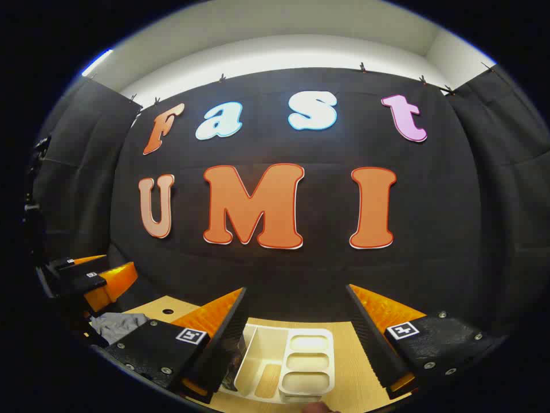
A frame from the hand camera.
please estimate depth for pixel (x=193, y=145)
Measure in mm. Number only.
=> 670
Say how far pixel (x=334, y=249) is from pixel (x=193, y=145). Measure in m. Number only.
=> 0.695
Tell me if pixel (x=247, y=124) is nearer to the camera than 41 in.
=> Yes.
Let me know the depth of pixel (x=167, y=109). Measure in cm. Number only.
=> 76.8
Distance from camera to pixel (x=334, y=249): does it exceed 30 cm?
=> Yes.
